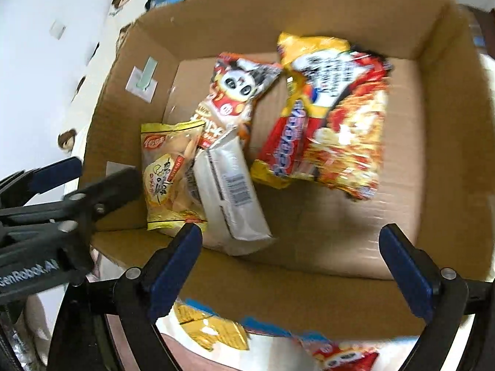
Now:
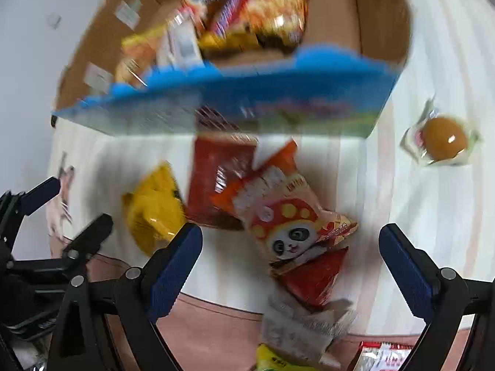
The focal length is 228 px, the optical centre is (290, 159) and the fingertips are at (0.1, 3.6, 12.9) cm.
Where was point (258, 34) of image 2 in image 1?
[325, 182]
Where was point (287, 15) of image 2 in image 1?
[362, 167]
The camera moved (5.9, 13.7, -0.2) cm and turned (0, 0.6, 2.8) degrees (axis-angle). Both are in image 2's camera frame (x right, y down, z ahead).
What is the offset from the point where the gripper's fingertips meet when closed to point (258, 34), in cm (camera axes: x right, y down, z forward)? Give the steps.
Match in image 1: (325, 182)
Lens distortion: too large to triangulate
Estimated depth ≈ 19.1 cm
Right of the camera ≈ -3.0 cm
Down from the camera ≈ -11.8 cm
Offset = (right, down, depth) − fingertips = (-3.0, -11.8, 19.1) − (0.1, 3.6, 12.9) = (-3.1, -15.4, 6.2) cm
Between the fingers? no
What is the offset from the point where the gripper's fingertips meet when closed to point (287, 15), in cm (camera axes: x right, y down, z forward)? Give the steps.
Match in image 1: (362, 167)
Lens distortion: too large to triangulate
Estimated depth ≈ 18.1 cm
Right of the camera ≈ -0.3 cm
Down from the camera ≈ -13.3 cm
Offset = (right, down, depth) − fingertips = (-0.3, -13.3, 18.1) − (0.1, 3.6, 12.9) = (-0.4, -16.9, 5.2) cm
Between the fingers? no
